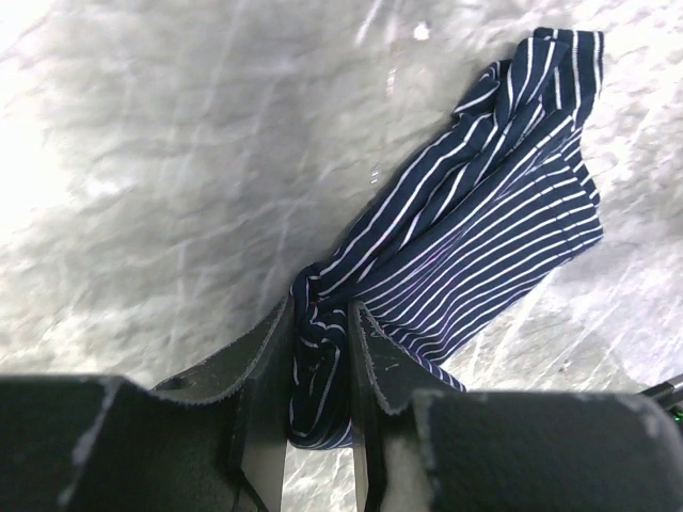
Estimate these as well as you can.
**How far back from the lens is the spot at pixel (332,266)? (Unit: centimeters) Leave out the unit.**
15

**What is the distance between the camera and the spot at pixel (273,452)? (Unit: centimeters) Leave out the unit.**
10

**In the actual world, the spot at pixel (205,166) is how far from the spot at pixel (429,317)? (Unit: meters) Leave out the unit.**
0.11

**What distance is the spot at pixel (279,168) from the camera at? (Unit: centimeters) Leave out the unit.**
13

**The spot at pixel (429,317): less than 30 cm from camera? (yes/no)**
yes

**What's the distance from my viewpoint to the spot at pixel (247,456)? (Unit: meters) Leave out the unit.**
0.07

